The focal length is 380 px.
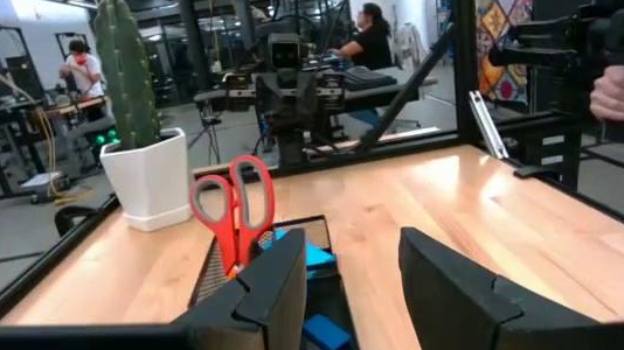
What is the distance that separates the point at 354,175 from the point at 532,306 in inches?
26.72

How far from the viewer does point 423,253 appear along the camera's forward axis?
8.5 centimetres

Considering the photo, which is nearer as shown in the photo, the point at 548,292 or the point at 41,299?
the point at 548,292

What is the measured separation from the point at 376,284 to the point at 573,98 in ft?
2.279

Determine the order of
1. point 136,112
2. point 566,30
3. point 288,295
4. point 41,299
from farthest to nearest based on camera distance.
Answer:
point 566,30 → point 136,112 → point 41,299 → point 288,295

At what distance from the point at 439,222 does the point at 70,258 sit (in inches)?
22.05

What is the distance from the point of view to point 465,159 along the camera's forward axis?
716mm

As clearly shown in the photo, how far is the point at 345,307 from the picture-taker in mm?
359

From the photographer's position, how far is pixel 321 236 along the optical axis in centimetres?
44.9

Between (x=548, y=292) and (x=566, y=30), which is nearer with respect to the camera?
(x=548, y=292)

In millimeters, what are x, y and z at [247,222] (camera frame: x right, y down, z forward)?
(-56, 41, 326)

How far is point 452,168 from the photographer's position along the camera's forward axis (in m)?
0.682

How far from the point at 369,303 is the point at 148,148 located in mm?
418

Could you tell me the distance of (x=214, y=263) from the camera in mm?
499

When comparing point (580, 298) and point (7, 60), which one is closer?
point (580, 298)

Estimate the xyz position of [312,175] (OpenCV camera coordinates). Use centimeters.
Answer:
(0.1, 0.1, 78.0)

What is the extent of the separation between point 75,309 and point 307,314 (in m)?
0.295

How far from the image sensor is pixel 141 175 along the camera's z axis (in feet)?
1.967

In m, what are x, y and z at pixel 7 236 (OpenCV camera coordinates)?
(-2.710, 0.546, 3.332)

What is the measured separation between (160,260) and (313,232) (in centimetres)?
23.7

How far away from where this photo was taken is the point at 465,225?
19.04 inches

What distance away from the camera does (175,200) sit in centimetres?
64.5

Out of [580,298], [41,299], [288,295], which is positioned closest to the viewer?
[288,295]
